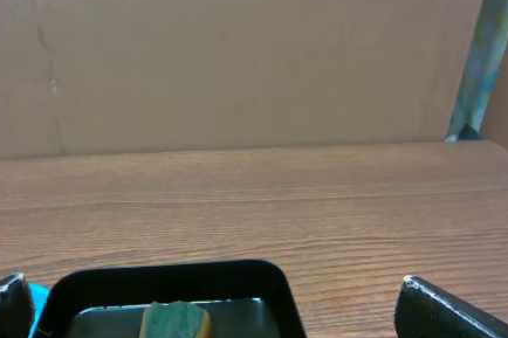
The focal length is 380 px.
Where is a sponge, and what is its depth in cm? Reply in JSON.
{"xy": [174, 337], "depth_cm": 27.2}
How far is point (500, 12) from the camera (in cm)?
61.5
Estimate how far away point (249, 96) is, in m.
0.615
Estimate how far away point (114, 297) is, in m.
0.325
